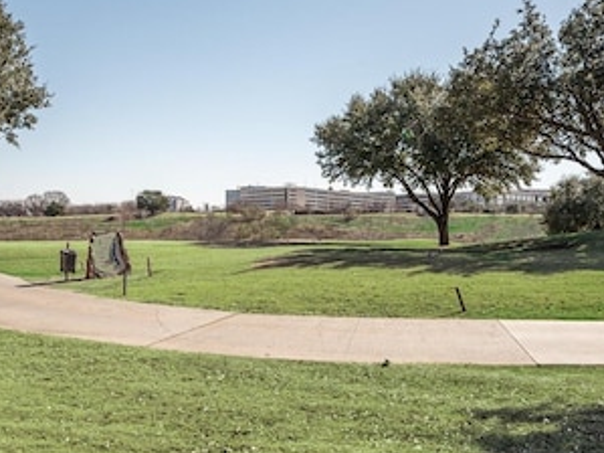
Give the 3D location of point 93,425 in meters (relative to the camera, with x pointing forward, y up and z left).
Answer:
(6.63, -2.06, 2.16)

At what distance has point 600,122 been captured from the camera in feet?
109

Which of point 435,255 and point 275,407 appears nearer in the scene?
point 275,407

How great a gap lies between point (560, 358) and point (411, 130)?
32040 mm

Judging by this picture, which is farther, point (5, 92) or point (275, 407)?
point (5, 92)

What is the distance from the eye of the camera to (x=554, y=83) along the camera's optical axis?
101ft

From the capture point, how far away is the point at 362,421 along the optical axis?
689cm

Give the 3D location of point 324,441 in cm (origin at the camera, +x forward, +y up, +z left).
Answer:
(622, -207, -21)

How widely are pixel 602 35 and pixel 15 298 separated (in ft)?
86.8

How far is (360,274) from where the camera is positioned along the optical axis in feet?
68.4

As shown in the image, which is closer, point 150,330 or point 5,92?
point 150,330

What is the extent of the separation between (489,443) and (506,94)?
1068 inches

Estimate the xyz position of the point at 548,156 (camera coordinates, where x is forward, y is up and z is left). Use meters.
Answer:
(35.09, 3.42, -12.50)

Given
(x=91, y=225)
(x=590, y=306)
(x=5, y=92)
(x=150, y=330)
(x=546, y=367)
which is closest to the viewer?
(x=546, y=367)

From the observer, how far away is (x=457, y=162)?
40558mm

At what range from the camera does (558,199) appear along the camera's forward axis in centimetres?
4389

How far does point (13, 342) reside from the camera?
1111 cm

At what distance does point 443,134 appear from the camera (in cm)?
3799

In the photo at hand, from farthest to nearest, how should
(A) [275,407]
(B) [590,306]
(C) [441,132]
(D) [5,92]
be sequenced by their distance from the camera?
1. (C) [441,132]
2. (D) [5,92]
3. (B) [590,306]
4. (A) [275,407]

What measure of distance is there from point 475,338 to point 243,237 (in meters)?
45.1

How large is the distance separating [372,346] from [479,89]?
79.2ft

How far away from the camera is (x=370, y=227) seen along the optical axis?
6523 cm

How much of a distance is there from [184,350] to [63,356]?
187 cm
